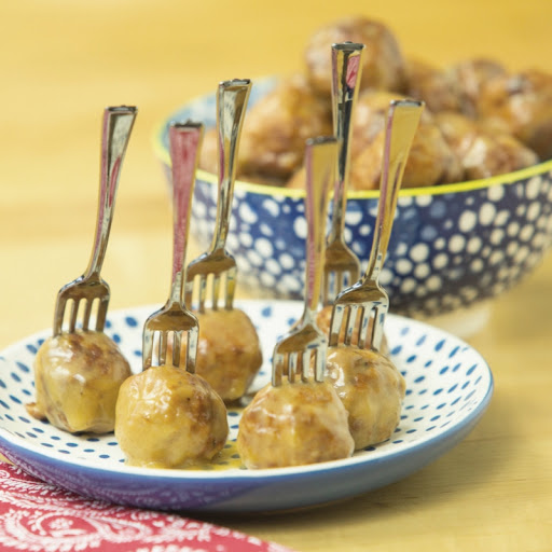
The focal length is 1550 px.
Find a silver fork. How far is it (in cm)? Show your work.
Pixel: (342, 118)
Opposite edges: (331, 303), (348, 42)
Apparent size = sqrt((348 - 331)**2 + (303 - 42)**2) = 262 px
Real size ~ 9.0 cm
Depth = focal length * real size / apparent size = 1550 * 9.0 / 262 = 53.2 cm
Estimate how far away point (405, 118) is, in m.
0.482
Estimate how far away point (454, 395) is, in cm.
54.2
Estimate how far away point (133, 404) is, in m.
0.492
